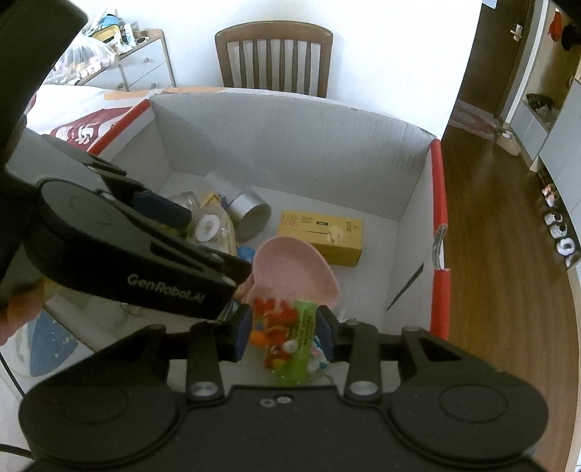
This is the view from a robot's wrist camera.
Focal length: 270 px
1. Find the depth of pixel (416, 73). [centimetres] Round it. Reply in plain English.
Close to 80 centimeters.
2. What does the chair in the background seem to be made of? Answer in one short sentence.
The chair seems to be made of wood.
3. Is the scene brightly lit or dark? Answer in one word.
Bright
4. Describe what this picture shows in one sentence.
A black robotic gripper reaches into a white box with red edges that holds assorted items, including a yellow box and a pink object, in a room with a wooden floor.
